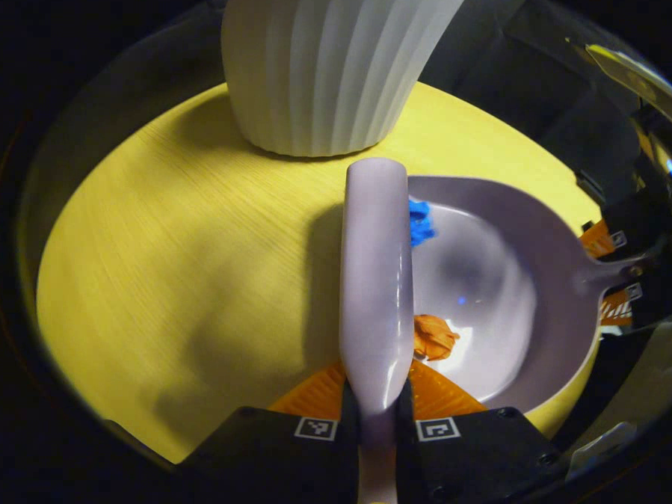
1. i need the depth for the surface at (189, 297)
183 mm
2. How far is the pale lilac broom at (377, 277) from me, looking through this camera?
114 mm
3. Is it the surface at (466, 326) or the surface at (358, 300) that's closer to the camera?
the surface at (358, 300)
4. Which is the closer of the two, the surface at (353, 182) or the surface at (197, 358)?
the surface at (353, 182)
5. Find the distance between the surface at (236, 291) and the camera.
186 mm
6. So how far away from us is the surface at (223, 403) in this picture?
148 mm
